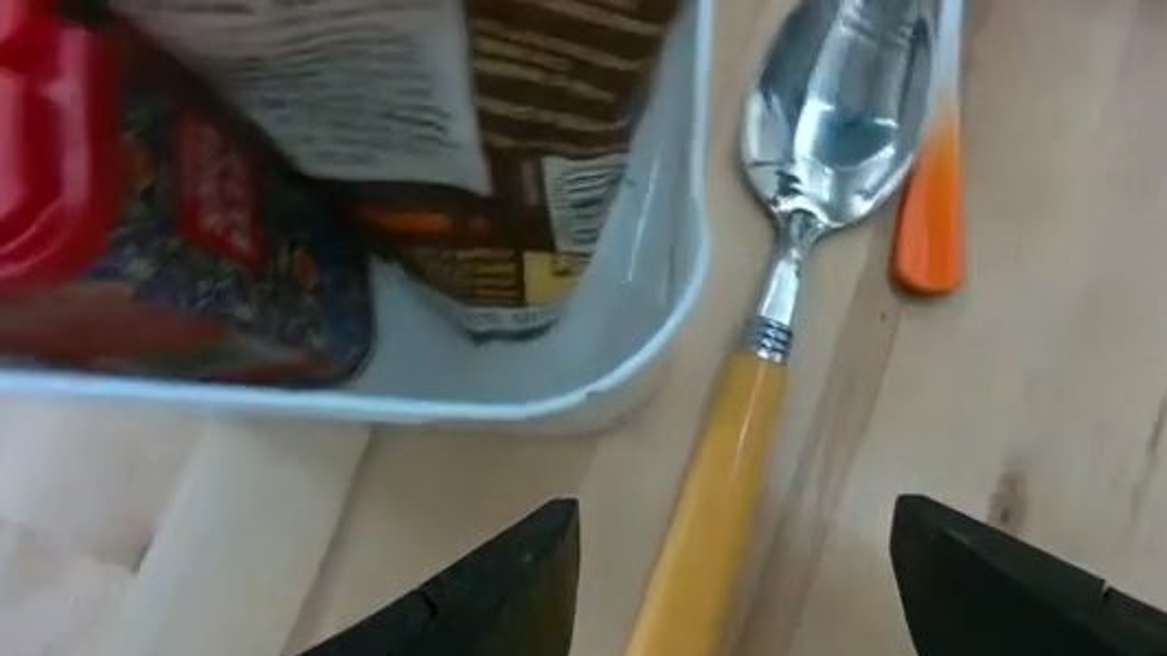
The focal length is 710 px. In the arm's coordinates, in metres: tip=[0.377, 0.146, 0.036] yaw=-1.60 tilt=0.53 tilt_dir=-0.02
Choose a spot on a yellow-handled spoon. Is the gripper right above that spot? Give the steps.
Yellow-handled spoon: at (703, 549)
Going straight down, the gripper lands at: (723, 528)
Gap right in the picture ≈ -0.004 m
Gap up in the picture ≈ -0.004 m
Picture right, in the arm's axes = (cos(yaw), sin(yaw)) = (cos(-1.60), sin(-1.60)) = (-0.029, -1.000)
Picture up, in the arm's axes = (-sin(yaw), cos(yaw)) = (1.000, -0.029)
Move = gap right × picture right + gap up × picture up = -0.004 × (-0.029, -1.000) + (-0.004) × (1.000, -0.029) = (-0.004, 0.004) m
Goal = tip + move = (0.377, 0.146) + (-0.004, 0.004) = (0.373, 0.150) m
Distance to move = √((-0.004)² + 0.004²) = 0.006 m
Lined up (within 0.02 m)? 0.006 < 0.02, so yes
